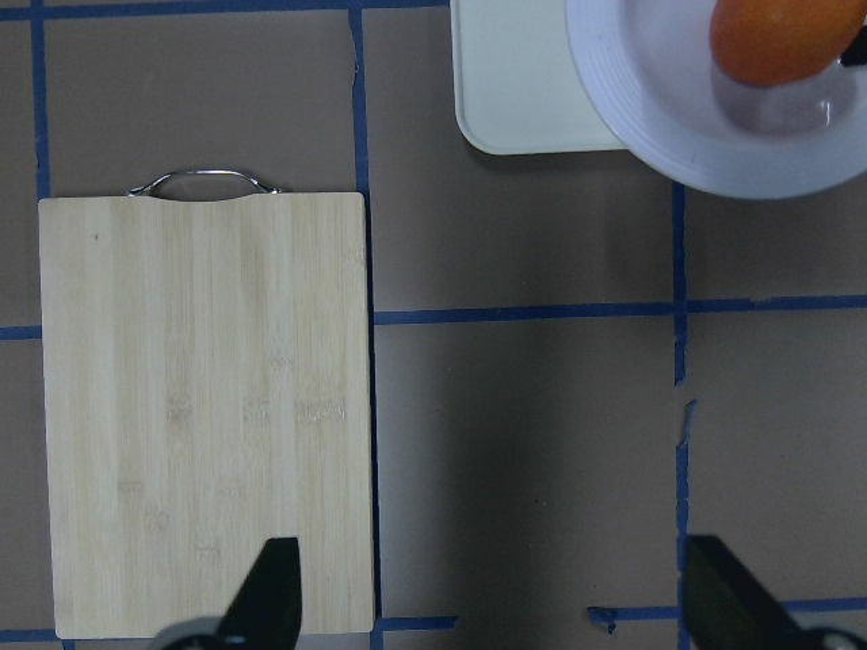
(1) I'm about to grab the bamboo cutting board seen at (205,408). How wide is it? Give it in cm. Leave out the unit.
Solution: 24.4
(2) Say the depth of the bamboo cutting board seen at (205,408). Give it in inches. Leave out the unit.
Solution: 18.6
